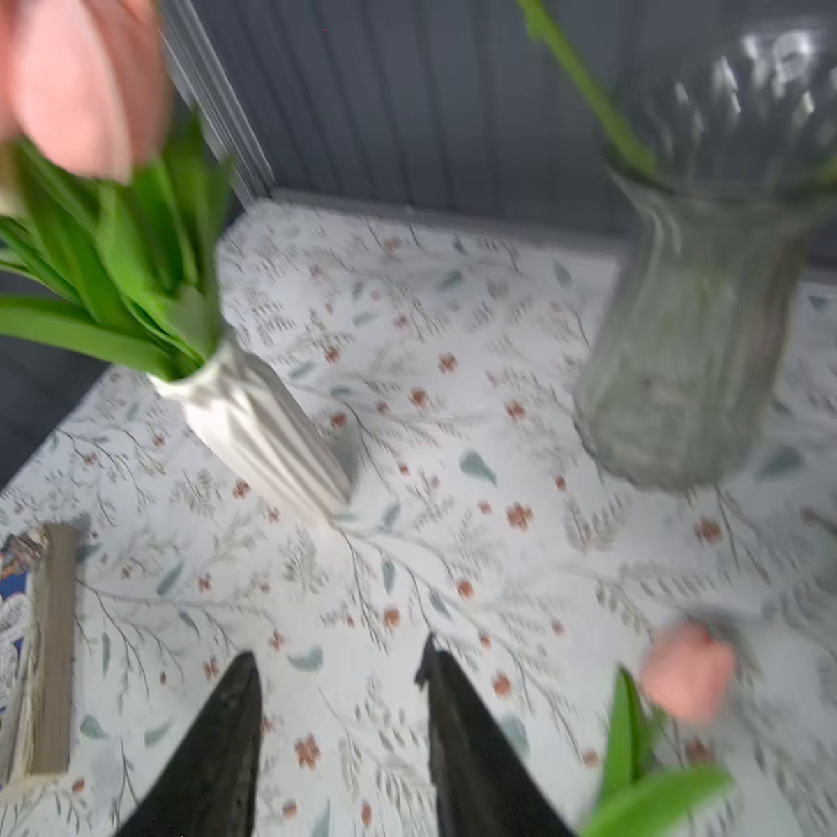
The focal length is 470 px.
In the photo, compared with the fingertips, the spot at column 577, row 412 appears higher.
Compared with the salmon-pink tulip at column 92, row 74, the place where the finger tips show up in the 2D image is lower.
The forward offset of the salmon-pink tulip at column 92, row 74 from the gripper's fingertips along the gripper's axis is 0.06 metres.
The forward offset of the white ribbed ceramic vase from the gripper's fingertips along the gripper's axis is 0.17 metres.
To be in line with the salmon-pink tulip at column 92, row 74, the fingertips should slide 0.06 metres left.
